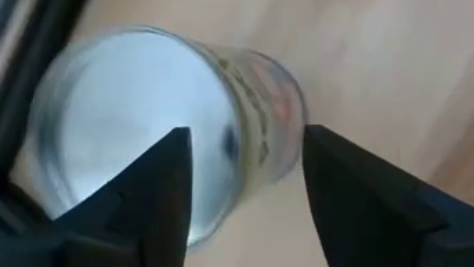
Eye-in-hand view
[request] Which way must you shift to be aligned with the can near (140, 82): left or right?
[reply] left
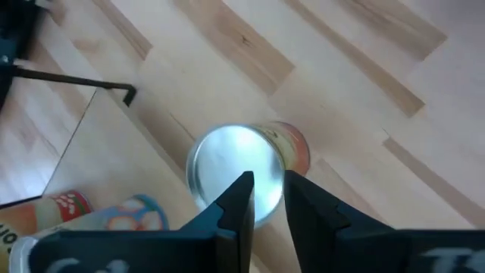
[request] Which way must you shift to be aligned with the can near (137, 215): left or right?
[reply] left
